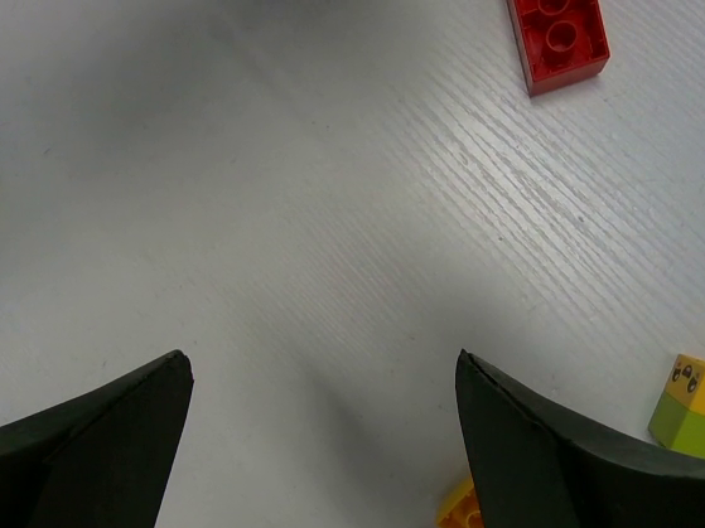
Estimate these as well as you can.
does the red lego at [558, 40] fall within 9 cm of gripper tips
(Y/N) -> N
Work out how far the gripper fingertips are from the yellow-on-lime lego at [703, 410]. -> Measured at the fingertips, my distance to the yellow-on-lime lego at [703, 410] is 16.3 cm.
